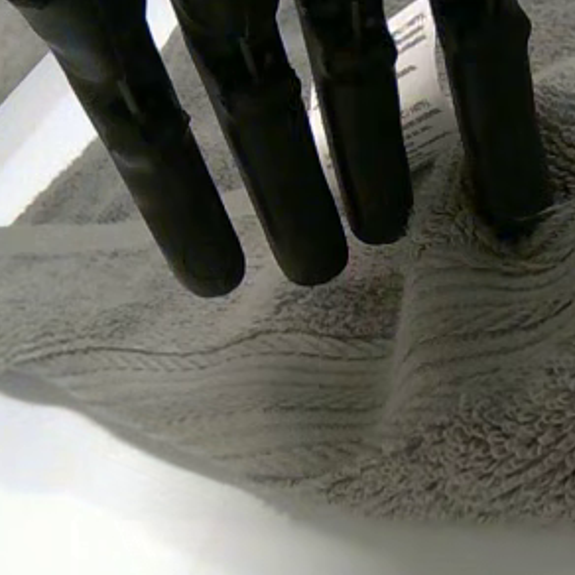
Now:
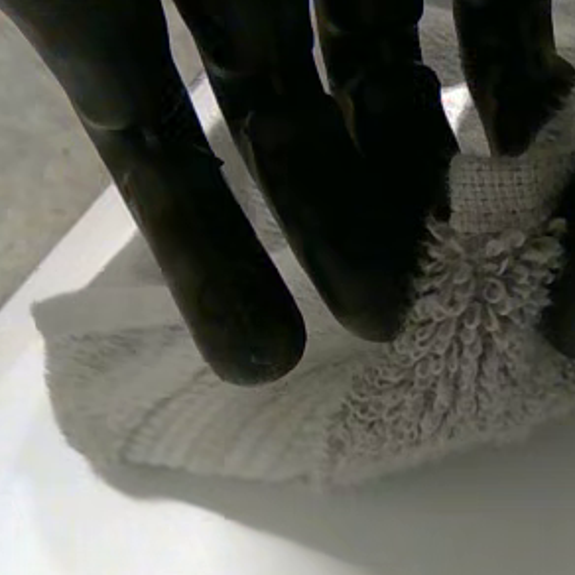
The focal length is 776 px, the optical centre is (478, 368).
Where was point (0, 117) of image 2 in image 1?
out of view
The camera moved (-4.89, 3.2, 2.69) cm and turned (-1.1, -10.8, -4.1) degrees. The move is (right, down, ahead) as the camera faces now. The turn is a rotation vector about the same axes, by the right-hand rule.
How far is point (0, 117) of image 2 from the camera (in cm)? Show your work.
Match in image 1: out of view, so can't triangulate
Depth ≈ 55.6 cm
